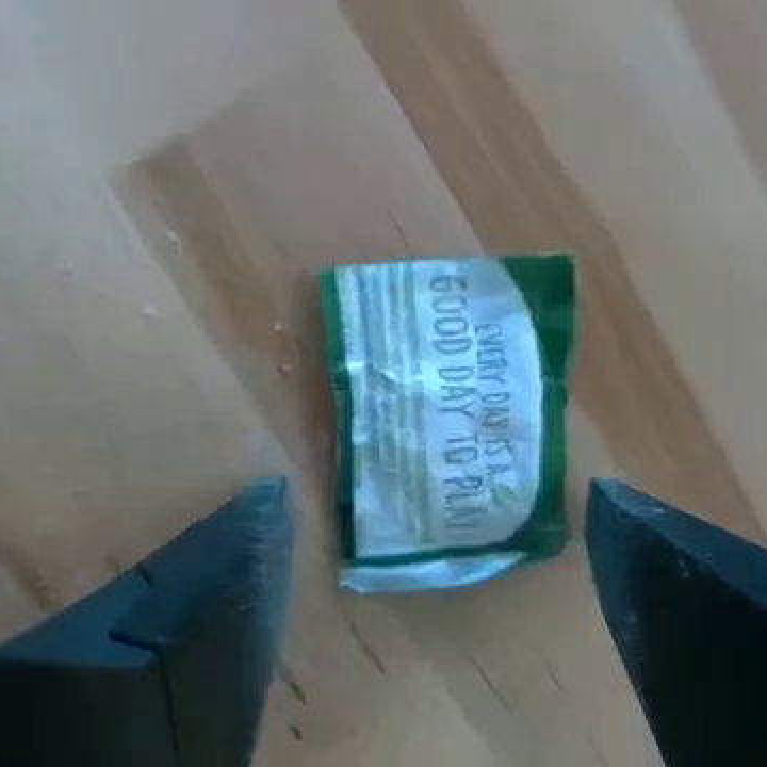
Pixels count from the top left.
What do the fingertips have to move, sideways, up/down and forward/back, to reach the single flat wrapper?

Right by 0.0 cm; up by 1.3 cm; forward by 0.4 cm

